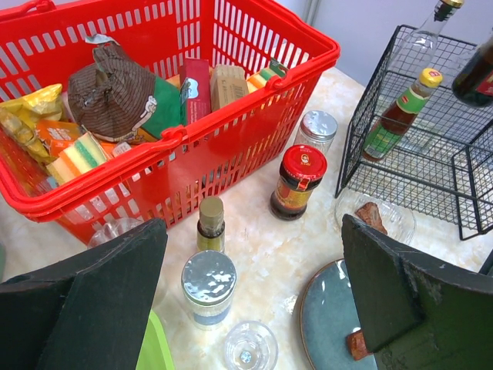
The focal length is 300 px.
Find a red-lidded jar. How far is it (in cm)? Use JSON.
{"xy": [303, 165], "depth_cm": 43.6}
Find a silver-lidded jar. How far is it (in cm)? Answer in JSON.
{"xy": [209, 271], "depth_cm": 31.6}
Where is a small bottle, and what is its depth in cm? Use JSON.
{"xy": [211, 225], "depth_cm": 36.9}
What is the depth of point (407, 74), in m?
0.505
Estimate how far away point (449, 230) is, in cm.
56.2
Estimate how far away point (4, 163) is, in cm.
26.1
